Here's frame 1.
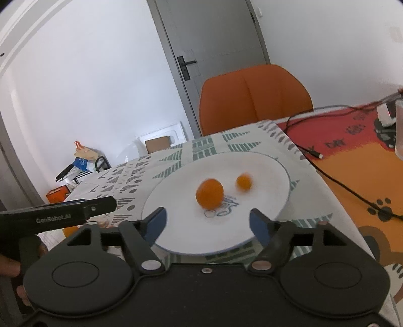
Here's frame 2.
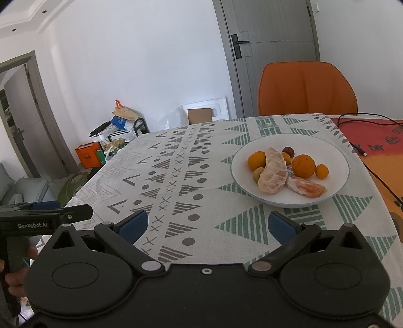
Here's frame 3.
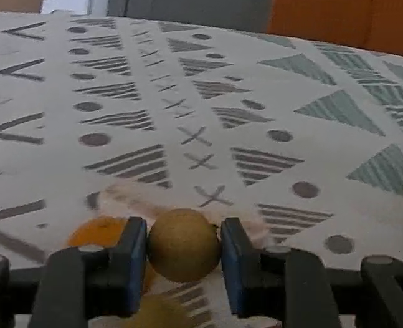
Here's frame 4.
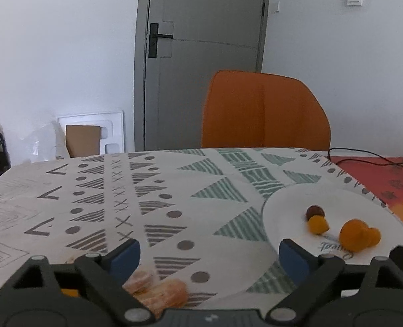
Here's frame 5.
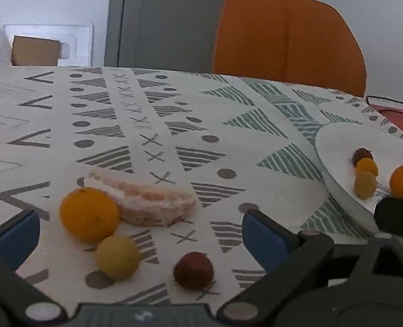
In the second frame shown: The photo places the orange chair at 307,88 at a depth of 704 millimetres.
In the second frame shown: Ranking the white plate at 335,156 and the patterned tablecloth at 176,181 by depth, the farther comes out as the patterned tablecloth.
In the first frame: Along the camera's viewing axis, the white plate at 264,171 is 264 millimetres out.
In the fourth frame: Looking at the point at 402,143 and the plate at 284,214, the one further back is the point at 402,143.
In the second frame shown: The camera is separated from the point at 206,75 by 1597 millimetres.
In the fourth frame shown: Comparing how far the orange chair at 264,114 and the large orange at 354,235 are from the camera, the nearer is the large orange.
